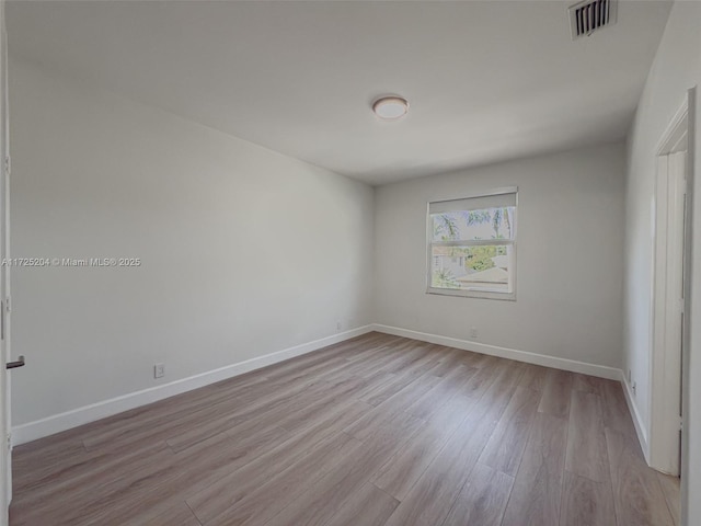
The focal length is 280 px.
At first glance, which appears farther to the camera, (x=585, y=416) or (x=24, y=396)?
(x=585, y=416)

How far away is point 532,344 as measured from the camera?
3533mm

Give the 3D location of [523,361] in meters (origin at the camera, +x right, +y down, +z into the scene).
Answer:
(2.19, 1.24, 3.58)

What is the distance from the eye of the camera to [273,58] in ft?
6.08

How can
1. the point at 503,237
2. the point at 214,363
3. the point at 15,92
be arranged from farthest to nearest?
the point at 503,237, the point at 214,363, the point at 15,92

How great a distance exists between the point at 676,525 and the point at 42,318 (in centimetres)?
393

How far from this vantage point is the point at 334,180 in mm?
4309

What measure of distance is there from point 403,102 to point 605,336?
3.28 metres

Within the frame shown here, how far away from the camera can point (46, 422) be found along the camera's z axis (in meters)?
2.02

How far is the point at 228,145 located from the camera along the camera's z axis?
9.86 ft

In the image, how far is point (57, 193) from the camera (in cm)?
206

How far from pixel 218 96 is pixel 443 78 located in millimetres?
1768

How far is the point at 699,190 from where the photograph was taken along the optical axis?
1051 mm

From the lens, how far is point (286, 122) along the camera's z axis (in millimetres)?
2715

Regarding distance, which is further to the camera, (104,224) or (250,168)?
(250,168)

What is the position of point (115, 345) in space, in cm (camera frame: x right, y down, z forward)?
(-193, 68, 232)

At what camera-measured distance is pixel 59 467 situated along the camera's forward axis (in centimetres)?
174

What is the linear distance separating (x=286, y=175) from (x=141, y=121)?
5.03 ft

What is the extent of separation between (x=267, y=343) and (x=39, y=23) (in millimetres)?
3059

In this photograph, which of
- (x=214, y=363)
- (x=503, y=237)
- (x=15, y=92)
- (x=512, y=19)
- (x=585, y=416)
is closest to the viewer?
(x=512, y=19)

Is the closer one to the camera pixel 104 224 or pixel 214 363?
pixel 104 224

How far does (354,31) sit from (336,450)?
263 centimetres

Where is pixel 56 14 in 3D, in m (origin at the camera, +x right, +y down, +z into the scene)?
(-1.62, -1.36, 1.55)
